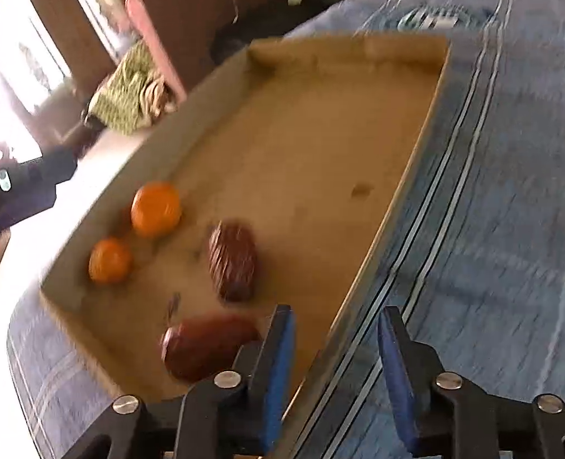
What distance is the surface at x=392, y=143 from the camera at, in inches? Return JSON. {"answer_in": 8.1}
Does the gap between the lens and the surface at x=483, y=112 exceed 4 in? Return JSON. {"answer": true}
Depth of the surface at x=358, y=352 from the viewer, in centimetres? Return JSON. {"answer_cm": 13.9}
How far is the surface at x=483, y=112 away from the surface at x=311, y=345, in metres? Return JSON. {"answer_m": 0.190}
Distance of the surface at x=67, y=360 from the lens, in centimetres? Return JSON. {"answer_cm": 18.4}
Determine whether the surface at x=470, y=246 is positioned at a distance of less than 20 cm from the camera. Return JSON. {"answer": true}
